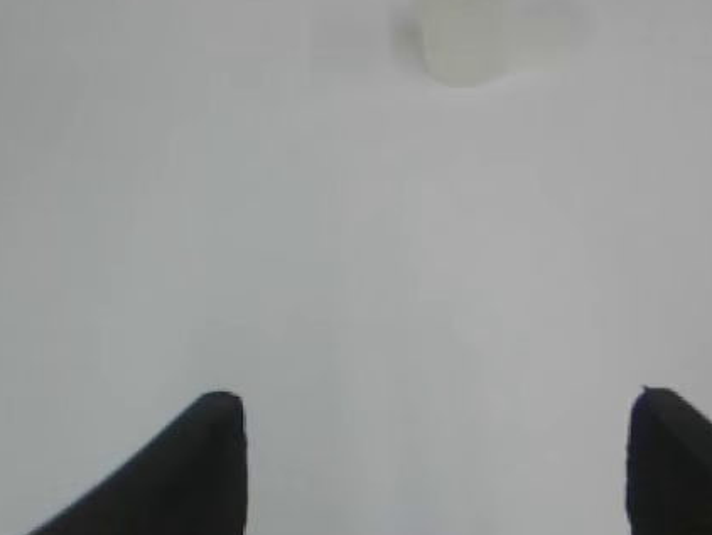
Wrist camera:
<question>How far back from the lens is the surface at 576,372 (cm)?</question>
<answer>38.4cm</answer>
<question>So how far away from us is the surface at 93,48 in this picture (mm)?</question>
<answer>595mm</answer>
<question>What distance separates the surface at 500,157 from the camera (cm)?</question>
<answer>47.7cm</answer>
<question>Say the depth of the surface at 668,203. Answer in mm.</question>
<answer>438mm</answer>
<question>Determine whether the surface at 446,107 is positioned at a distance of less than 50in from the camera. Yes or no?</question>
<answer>Yes</answer>
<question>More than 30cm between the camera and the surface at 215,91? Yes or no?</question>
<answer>Yes</answer>
